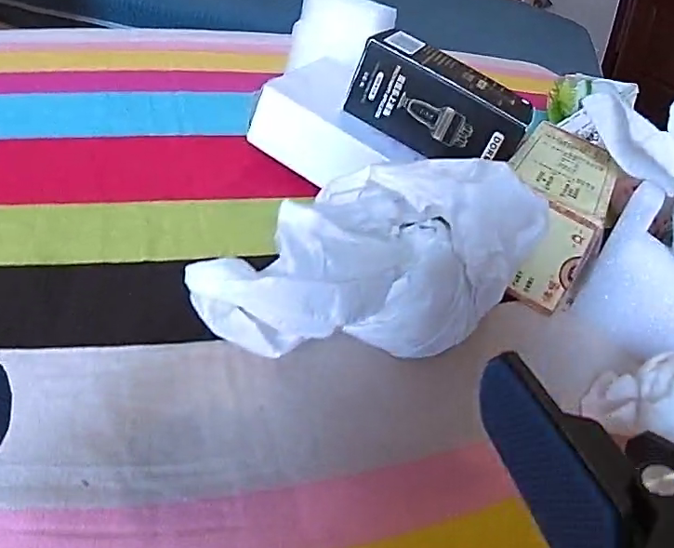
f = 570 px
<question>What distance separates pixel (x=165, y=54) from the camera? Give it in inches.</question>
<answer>The camera is 16.2 in from pixel (x=165, y=54).</answer>
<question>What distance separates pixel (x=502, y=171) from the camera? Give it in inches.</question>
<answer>The camera is 7.2 in from pixel (x=502, y=171).</answer>
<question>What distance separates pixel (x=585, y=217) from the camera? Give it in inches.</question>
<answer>The camera is 8.9 in from pixel (x=585, y=217).</answer>
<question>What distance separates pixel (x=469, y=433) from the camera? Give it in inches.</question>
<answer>The camera is 7.5 in from pixel (x=469, y=433).</answer>
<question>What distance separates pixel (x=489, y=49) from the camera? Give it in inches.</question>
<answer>The camera is 47.7 in from pixel (x=489, y=49).</answer>
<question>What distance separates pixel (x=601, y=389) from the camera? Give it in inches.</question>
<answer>The camera is 8.0 in from pixel (x=601, y=389).</answer>
